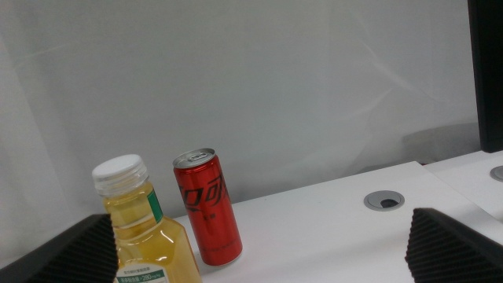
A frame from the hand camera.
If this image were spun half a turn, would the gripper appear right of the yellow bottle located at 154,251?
no
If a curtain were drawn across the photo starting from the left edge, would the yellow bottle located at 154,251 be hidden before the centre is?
yes
